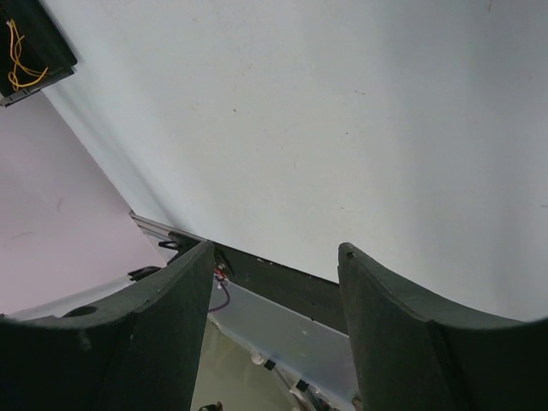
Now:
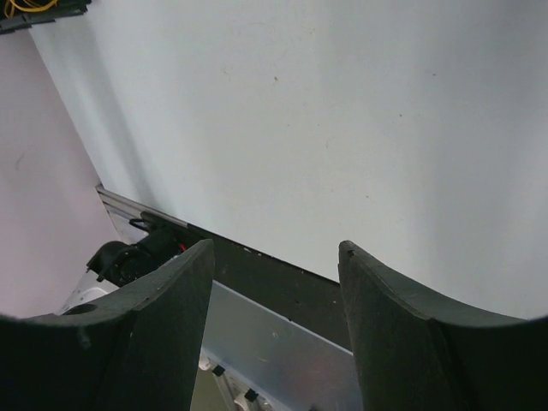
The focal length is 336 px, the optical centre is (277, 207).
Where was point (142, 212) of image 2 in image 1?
[169, 232]
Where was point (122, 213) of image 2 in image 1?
[155, 234]
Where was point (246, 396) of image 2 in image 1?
[297, 386]
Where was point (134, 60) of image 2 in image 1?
[122, 105]
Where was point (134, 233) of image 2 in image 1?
[168, 251]
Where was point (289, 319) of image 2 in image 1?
[312, 319]
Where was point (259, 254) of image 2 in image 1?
[271, 263]
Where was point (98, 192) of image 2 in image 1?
[132, 217]
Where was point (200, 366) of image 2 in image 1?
[254, 361]
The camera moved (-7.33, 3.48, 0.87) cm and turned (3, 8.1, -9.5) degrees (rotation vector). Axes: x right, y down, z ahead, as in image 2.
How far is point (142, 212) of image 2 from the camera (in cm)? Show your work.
Same point in image 1: (169, 232)
Lens distortion: small
Without the rotation = (169, 232) rotated by (-3, -8.1, 9.5) degrees = (109, 228)
Disparity in x = 109 - 142 = -33 px
Pixels from centre = 109 - 277 = -168 px
Depth = (focal length * move right - pixels from centre * move ahead) / disparity = (336 * (-7.33) - (-168) * 0.87) / (-33) = (-2462.88 - (-146.16)) / (-33) = -2316.72 / (-33) = 70.2 cm
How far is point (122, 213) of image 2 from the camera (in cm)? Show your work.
Same point in image 1: (155, 234)
Lens distortion: small
Without the rotation = (155, 234) rotated by (-3, -8.1, 9.5) degrees = (93, 228)
Disparity in x = 93 - 122 = -29 px
Pixels from centre = 93 - 277 = -184 px
Depth = (focal length * move right - pixels from centre * move ahead) / disparity = (336 * (-7.33) - (-184) * 0.87) / (-29) = (-2462.88 - (-160.08)) / (-29) = -2302.8 / (-29) = 79.4 cm
